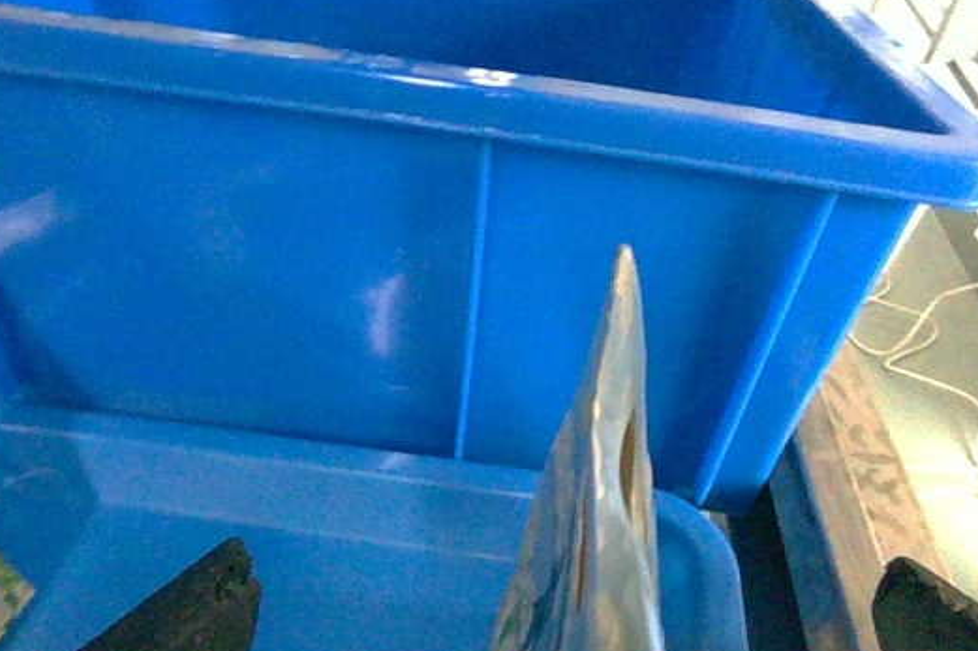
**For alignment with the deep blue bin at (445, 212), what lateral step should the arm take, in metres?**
left by 0.028 metres

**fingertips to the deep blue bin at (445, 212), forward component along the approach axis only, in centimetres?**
approx. 14.5 centimetres

